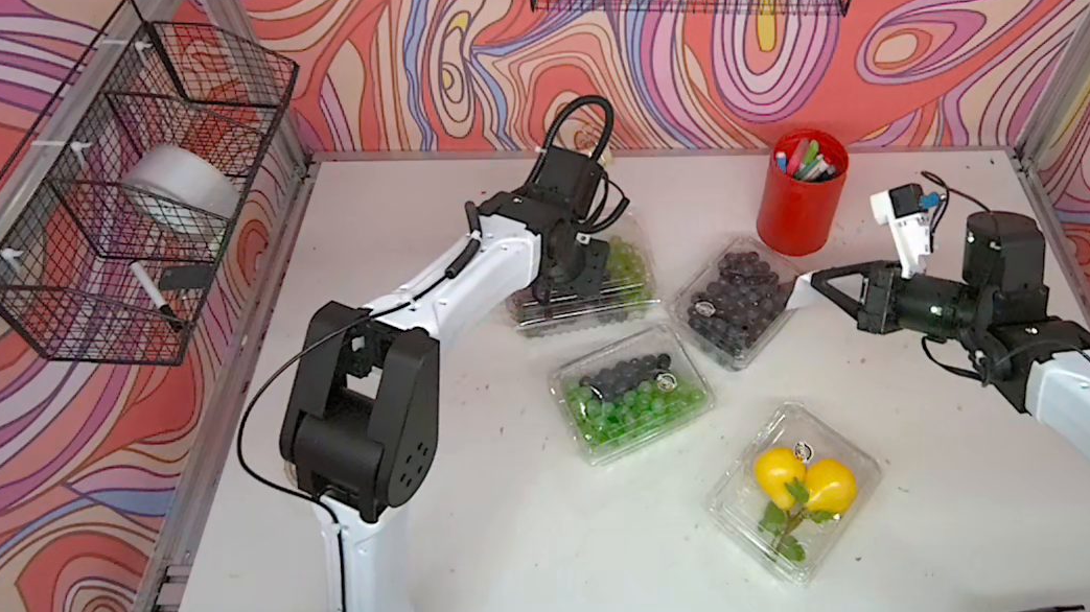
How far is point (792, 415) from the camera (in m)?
0.890
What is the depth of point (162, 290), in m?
0.753
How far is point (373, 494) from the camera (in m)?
0.520
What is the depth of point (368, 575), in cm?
58.0
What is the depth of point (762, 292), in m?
0.990
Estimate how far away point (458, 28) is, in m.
1.095
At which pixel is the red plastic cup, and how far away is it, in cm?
(804, 181), 104.7 cm
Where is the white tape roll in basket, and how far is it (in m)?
(186, 178), 0.754 m
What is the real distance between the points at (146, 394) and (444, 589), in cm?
41.5
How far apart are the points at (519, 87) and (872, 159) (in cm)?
57.1
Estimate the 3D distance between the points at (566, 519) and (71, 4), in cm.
75.3
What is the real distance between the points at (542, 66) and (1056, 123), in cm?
79.9
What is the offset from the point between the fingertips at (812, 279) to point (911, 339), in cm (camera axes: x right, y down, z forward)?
8.3, 5.6, -6.7
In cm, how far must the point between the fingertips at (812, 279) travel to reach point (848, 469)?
22.0
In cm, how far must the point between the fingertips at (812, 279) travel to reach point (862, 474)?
22.9
